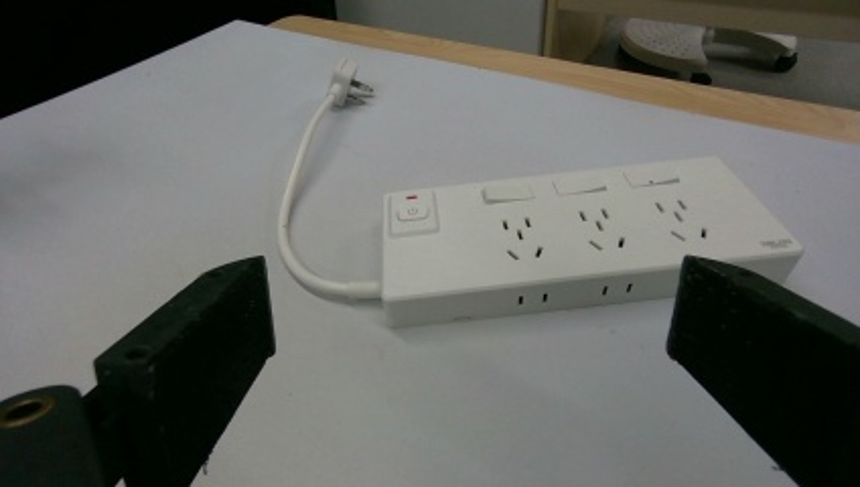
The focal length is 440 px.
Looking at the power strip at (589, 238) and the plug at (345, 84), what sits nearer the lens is the power strip.
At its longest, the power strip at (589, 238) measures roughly 211 millimetres.
